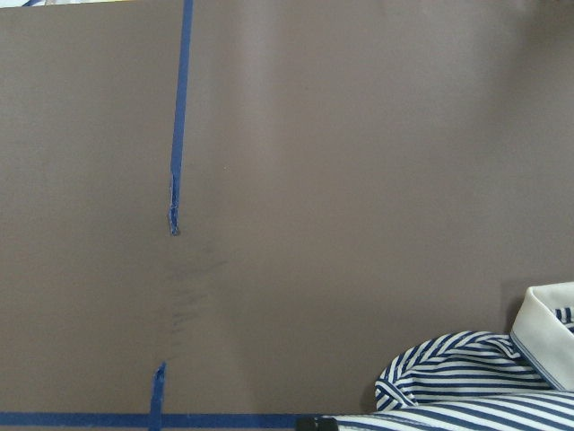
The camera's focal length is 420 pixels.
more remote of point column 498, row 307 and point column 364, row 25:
Point column 364, row 25.
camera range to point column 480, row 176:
14.2 inches.
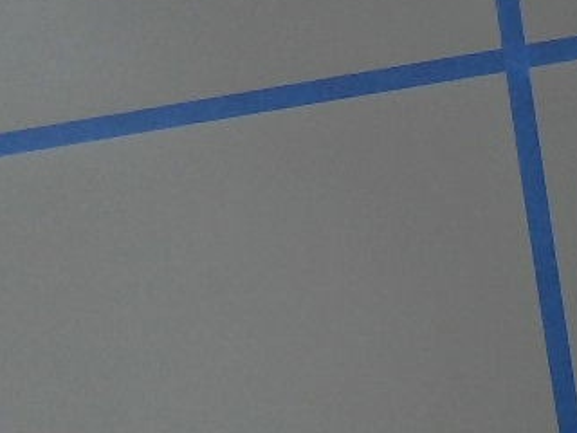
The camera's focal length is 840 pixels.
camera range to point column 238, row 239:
14.9 inches.
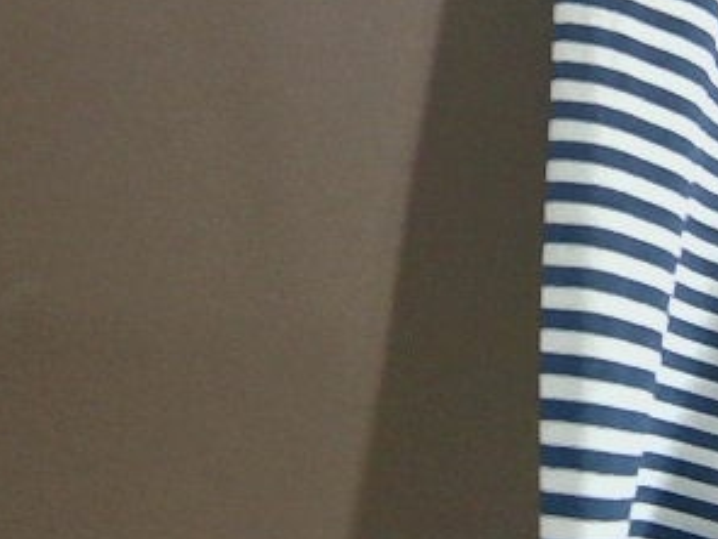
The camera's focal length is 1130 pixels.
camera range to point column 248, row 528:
8.2 inches.
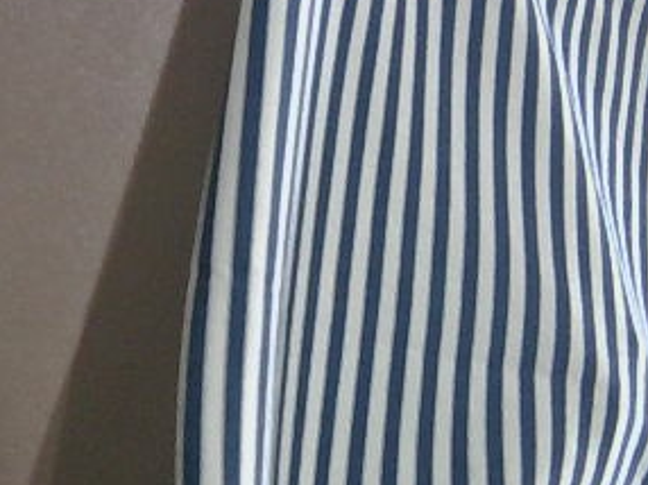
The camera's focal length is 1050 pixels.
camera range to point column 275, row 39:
7.6 inches.
